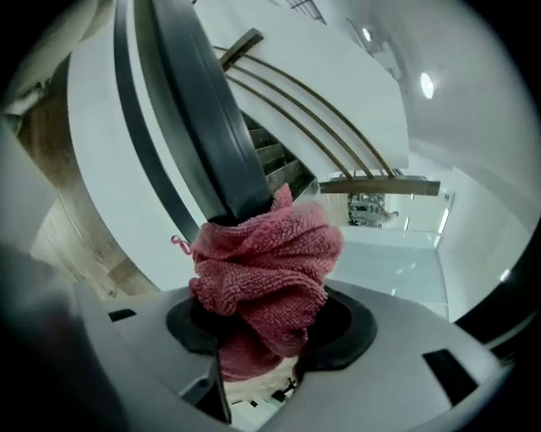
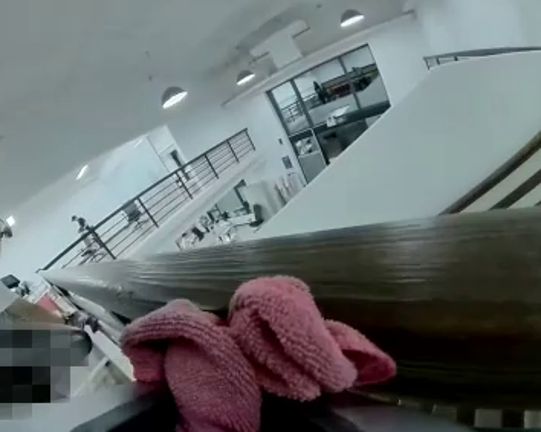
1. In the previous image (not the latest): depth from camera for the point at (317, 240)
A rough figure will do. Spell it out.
sixty-six millimetres
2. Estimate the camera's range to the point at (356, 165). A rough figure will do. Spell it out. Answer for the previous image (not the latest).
one thousand one hundred sixty-seven millimetres
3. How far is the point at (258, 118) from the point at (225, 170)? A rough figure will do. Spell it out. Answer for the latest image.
two thousand four hundred seventy-nine millimetres
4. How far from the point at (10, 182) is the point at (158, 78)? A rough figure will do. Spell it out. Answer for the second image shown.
three thousand eight hundred seventy-five millimetres
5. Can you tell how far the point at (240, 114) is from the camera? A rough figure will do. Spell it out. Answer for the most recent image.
eight thousand four hundred eighty-two millimetres
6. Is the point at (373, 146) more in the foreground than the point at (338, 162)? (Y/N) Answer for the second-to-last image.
Y
